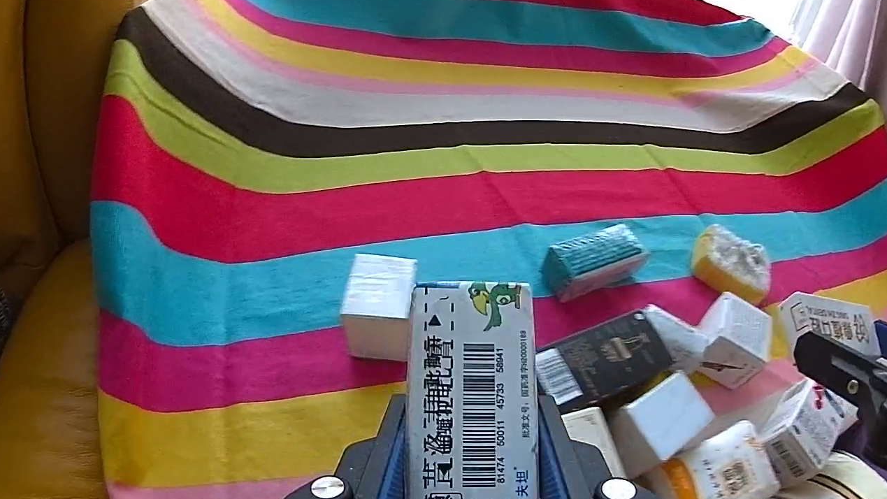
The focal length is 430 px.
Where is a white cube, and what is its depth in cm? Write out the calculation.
Position in the image: (378, 288)
Endpoints: (371, 358), (382, 256)
Size in the image = √((382 − 371)² + (358 − 256)²) = 103 px
Real size ≈ 5.6 cm
Depth = focal length × real size ÷ size in the image = 430 × 5.6 ÷ 103 = 23.4 cm
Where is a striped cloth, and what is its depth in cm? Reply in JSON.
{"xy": [444, 108], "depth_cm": 41.1}
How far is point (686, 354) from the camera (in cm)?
23.4
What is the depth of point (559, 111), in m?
0.433
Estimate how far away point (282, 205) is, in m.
0.302
